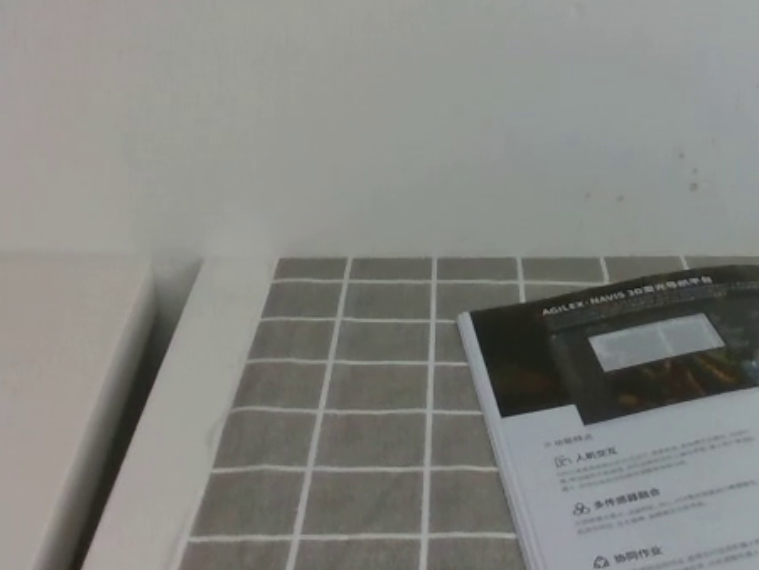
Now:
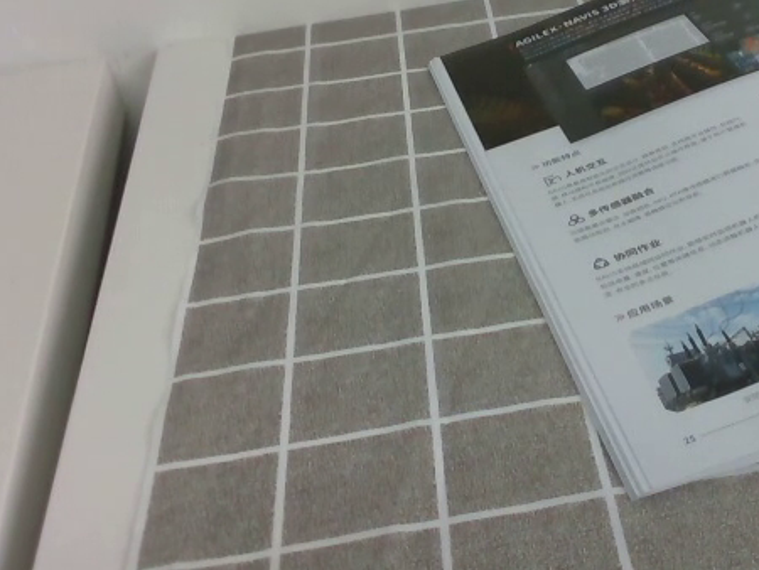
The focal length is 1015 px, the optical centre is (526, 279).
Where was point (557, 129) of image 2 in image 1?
[572, 407]
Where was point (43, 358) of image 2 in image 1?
out of view
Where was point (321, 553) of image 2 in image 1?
out of view
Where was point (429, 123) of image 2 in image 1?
[450, 379]
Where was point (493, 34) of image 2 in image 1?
[521, 298]
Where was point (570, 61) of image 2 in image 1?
[592, 340]
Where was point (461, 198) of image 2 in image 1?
[472, 464]
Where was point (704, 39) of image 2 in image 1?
[720, 342]
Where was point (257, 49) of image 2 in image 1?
[298, 275]
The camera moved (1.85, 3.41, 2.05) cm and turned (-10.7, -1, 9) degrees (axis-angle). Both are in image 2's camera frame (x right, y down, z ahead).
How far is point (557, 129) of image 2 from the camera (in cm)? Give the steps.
Same point in image 1: (572, 407)
Lens distortion: small
Without the rotation = (572, 407) rotated by (10.7, 1, -9) degrees = (594, 207)
Shift in y = 207 - 129 = 78 px
Pixels from centre = 207 - 279 = -72 px
Depth = (focal length * move down - pixels from centre * move ahead) / shift = (1015 * 3.41 - (-72) * 2.05) / 78 = (3461.15 - (-147.6)) / 78 = 3608.75 / 78 = 46.3 cm
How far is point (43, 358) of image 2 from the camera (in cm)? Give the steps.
Same point in image 1: out of view, so can't triangulate
Estimated depth ~ 39.0 cm
